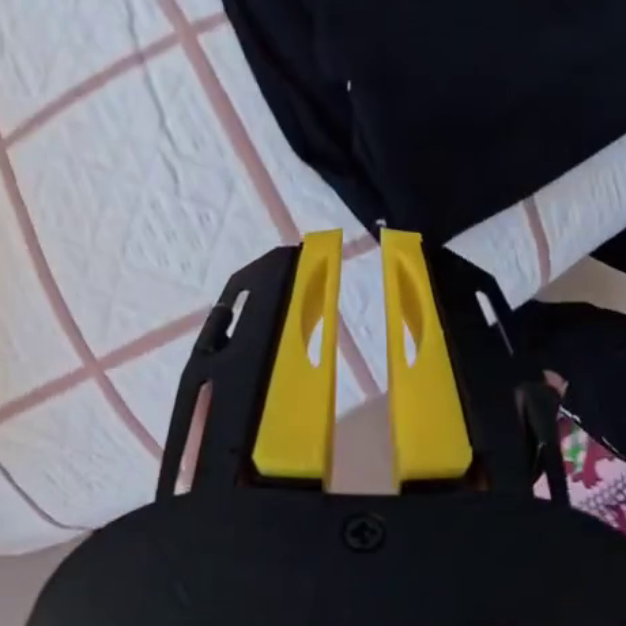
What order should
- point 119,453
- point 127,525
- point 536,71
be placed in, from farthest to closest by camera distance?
point 119,453 > point 536,71 > point 127,525

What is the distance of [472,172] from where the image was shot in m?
0.262

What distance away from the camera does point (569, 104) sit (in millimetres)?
248

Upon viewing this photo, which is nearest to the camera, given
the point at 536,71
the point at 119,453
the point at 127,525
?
the point at 127,525

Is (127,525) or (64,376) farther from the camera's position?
(64,376)

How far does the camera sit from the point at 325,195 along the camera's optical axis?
268 millimetres

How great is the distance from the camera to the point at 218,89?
9.52 inches

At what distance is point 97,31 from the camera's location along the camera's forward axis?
0.727 feet

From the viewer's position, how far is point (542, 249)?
0.305 meters

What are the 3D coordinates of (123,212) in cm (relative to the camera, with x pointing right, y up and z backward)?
(-14.5, 7.0, -26.2)

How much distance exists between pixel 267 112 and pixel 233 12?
0.085 metres

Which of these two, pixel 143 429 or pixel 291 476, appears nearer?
pixel 291 476

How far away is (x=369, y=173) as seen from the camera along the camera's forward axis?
0.257m

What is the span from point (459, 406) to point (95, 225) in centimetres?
28.6

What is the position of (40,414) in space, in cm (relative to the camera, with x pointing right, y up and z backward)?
(-25.5, -10.5, -30.6)

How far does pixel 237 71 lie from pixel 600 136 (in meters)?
0.327

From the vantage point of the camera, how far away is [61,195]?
0.257 meters

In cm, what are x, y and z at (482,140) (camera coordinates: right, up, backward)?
(13.1, 13.0, -25.4)

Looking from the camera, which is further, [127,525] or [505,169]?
[505,169]

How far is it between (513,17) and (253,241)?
0.286m

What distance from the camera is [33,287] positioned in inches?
10.82

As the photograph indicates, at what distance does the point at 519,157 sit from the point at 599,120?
0.106 metres

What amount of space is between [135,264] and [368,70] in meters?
0.225
